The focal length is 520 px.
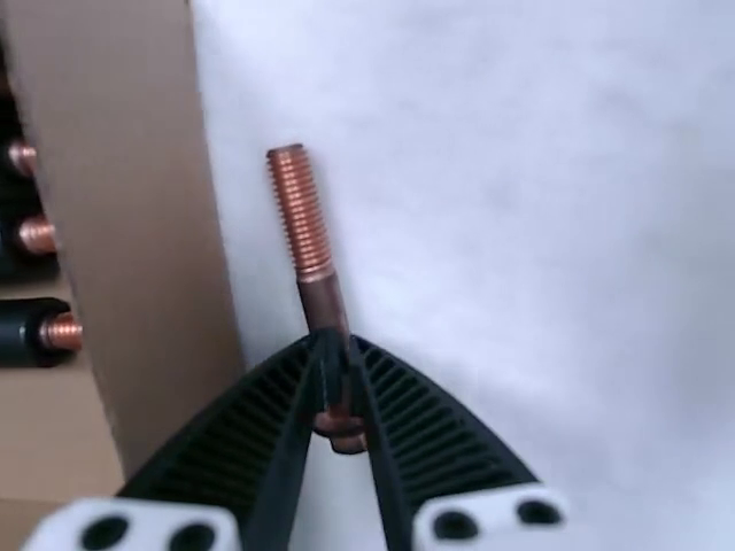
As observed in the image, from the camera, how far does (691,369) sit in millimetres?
125

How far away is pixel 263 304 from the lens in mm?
135

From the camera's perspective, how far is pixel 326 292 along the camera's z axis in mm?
124

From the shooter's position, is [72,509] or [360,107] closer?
[72,509]

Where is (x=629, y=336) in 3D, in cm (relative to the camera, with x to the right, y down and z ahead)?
(6.4, 1.6, 12.4)

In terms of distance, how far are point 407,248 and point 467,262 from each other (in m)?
0.01

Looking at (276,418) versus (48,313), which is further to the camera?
(48,313)

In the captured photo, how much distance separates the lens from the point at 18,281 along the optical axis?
139 mm

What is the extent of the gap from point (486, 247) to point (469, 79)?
3.7 cm

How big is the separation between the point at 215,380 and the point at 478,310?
67 millimetres

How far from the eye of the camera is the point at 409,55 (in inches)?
4.21

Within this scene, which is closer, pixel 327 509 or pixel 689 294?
pixel 689 294

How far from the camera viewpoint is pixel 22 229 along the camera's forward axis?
0.416 ft

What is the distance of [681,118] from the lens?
4.12 inches

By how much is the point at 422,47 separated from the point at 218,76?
1.72 inches

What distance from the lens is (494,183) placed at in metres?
0.11

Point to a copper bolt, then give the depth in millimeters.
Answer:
(303, 229), 119 millimeters

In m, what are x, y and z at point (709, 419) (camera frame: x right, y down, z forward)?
(0.087, 0.037, 0.130)
